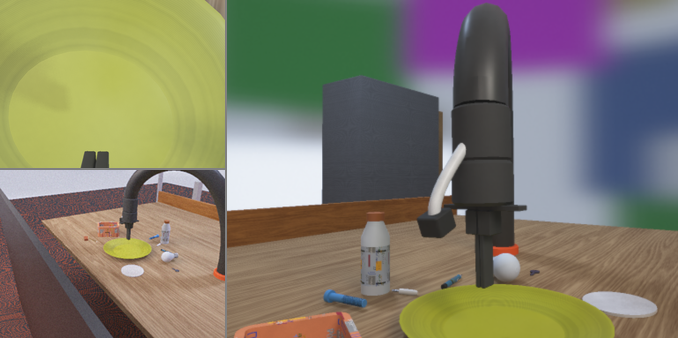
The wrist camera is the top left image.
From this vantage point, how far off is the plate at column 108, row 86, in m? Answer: I'd say 0.13 m.
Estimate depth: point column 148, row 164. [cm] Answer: It's roughly 16 cm from the lens.
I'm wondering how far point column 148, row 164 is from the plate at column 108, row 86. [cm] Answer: Looks like 9 cm.
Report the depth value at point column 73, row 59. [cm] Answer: Somewhere near 13 cm.
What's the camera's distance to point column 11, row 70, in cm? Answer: It's 13 cm away.
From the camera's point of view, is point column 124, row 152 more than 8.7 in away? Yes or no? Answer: no
